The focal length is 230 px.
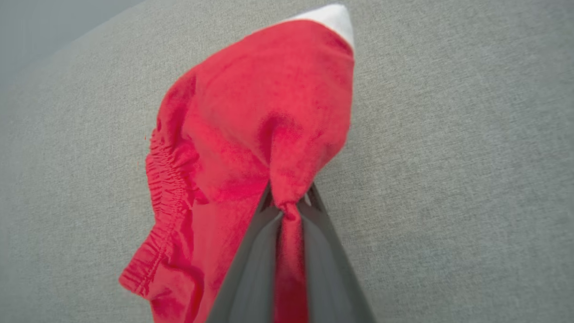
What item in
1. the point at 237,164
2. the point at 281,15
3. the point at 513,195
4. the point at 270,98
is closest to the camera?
the point at 270,98

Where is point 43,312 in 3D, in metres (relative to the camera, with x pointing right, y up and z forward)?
(-0.249, -0.155, 0.216)

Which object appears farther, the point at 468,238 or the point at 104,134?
the point at 104,134

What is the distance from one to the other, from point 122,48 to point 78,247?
0.235m

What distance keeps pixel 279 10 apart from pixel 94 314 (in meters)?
0.335

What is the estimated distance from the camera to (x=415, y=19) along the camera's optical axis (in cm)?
18.7

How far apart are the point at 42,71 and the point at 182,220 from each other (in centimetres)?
39.2

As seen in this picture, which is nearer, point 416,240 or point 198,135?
point 198,135

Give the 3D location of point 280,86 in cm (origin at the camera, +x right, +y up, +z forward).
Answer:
(-0.2, 2.7, 8.3)

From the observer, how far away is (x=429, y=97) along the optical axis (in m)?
0.169

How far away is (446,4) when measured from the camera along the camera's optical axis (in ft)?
0.606

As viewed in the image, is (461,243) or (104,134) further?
(104,134)

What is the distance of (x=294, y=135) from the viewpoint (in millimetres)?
80

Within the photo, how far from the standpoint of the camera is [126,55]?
268 millimetres

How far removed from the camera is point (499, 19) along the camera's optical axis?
17.2 centimetres

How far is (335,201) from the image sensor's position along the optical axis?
0.168m

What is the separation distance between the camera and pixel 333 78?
0.086 metres

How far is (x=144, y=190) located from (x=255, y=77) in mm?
179

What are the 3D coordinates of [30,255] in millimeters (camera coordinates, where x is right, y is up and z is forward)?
(-280, -103, 232)

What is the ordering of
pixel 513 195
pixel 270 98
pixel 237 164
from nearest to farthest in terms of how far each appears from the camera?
pixel 270 98 → pixel 237 164 → pixel 513 195

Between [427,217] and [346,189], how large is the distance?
5.4 cm

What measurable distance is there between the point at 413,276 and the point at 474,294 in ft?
0.119

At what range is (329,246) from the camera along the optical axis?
0.066m
